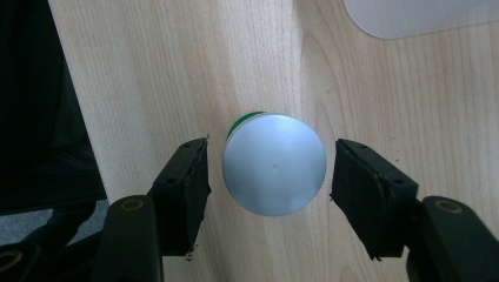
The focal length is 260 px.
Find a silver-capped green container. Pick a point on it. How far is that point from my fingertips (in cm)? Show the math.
Where the fingertips would meet: pixel (269, 155), depth ≈ 11.2 cm
Silver-capped green container: pixel (273, 163), depth ≈ 9.4 cm
Ahead = object depth − fingertip depth = 9.4 − 11.2 = -1.8 cm
Right of the fingertips ≈ 0.0 cm
Down from the fingertips ≈ 0.2 cm
Straight-line distance = √(ahead² + right² + down²) = √((-1.8)² + 0.0² + 0.2²) = 1.8 cm
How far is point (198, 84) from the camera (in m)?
0.14
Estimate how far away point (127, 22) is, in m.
0.14
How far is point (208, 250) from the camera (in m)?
0.16
